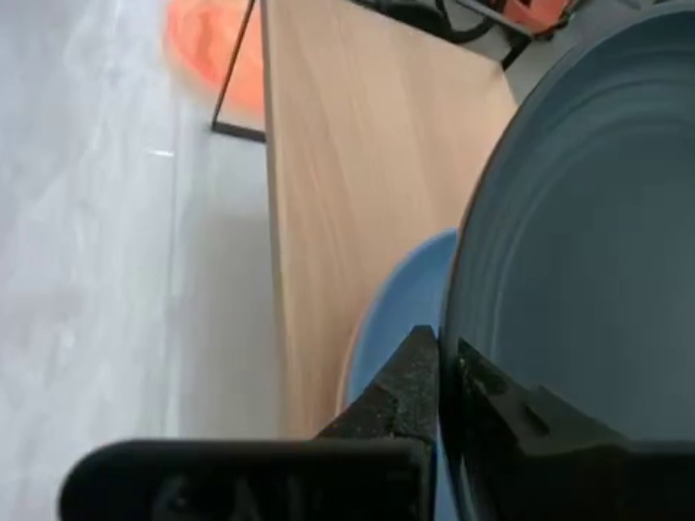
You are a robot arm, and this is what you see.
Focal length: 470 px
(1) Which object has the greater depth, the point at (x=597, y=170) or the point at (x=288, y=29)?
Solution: The point at (x=288, y=29)
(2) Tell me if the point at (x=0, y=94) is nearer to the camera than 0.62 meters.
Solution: Yes
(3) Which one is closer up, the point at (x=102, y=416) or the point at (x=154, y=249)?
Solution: The point at (x=102, y=416)
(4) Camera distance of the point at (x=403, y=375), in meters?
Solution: 0.078 meters
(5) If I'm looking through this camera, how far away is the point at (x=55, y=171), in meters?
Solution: 0.324 meters
